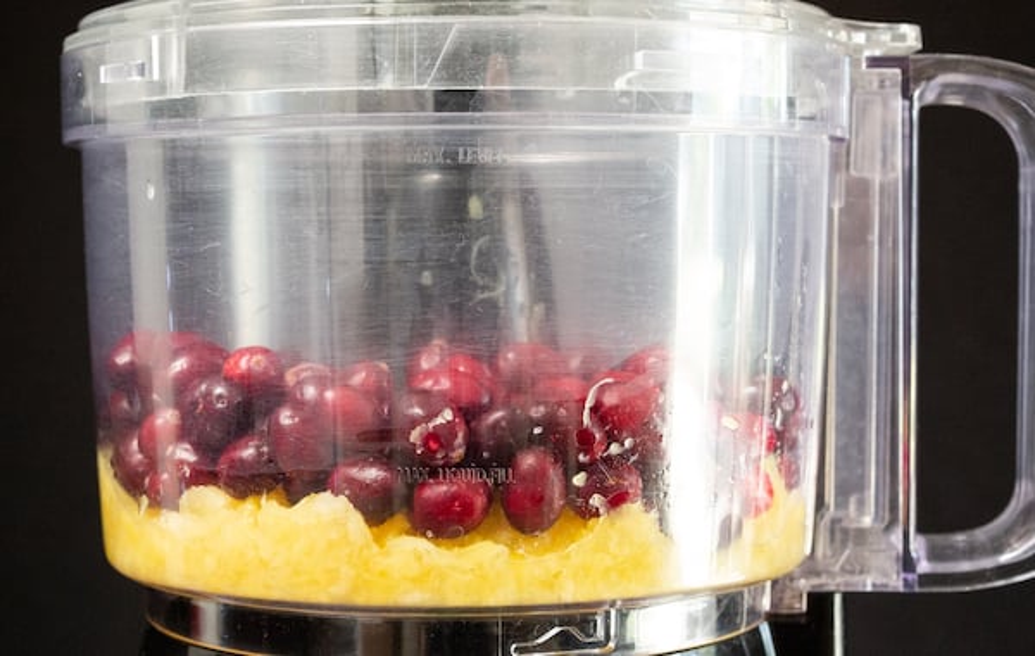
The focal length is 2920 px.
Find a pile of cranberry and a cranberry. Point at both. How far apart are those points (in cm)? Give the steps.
Pile of cranberry: pixel (413, 430), depth ≈ 71.3 cm
Cranberry: pixel (533, 491), depth ≈ 71.3 cm
Difference in the image plane ≈ 3.3 cm
Depth difference = 71.3 − 71.3 = 0.0 cm
Distance = √(difference in the image plane² + depth difference²) = √(3.3² + 0.0²) = 3.3 cm
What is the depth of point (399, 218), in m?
0.716
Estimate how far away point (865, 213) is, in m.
0.796
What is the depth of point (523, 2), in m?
0.723
